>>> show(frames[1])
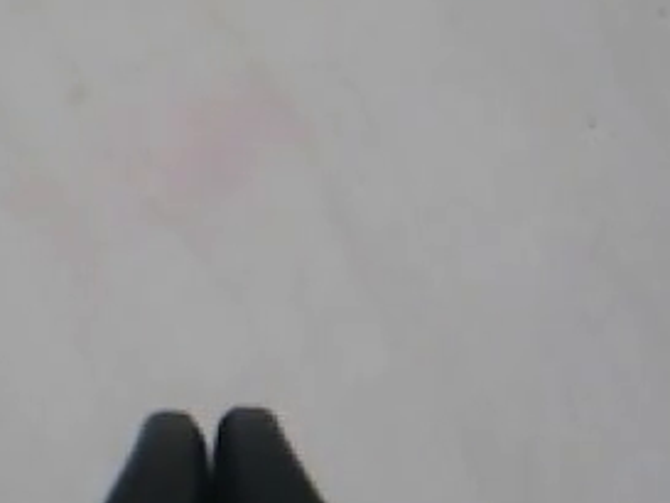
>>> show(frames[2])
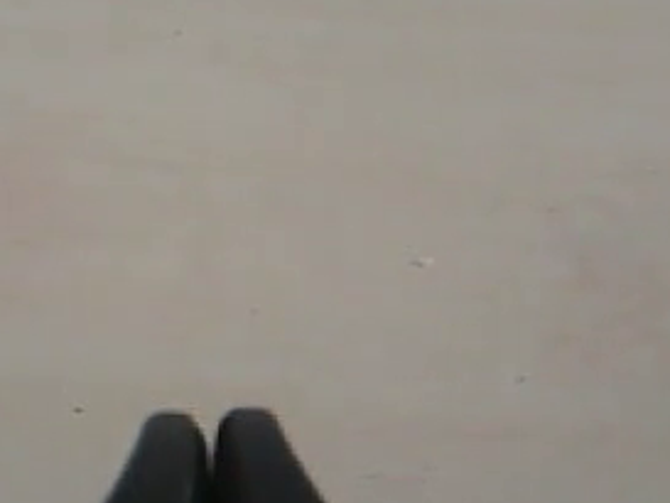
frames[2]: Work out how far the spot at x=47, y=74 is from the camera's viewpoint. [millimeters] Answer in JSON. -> {"answer_mm": 515}
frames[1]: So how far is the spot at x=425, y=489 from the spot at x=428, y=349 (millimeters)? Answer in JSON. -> {"answer_mm": 45}
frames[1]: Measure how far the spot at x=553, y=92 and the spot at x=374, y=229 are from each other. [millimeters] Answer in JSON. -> {"answer_mm": 91}
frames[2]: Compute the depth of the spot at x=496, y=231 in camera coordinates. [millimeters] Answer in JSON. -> {"answer_mm": 453}
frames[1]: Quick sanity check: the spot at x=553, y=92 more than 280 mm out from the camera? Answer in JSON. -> {"answer": true}
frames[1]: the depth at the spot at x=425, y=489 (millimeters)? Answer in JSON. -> {"answer_mm": 390}
